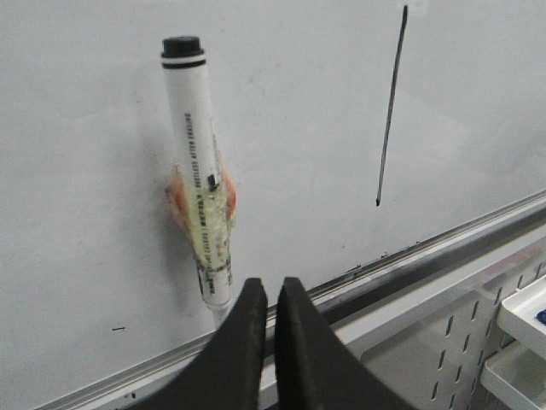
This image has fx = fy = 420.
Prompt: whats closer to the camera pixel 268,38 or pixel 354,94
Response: pixel 268,38

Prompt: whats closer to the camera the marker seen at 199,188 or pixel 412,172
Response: the marker seen at 199,188

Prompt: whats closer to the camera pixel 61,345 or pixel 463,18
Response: pixel 61,345

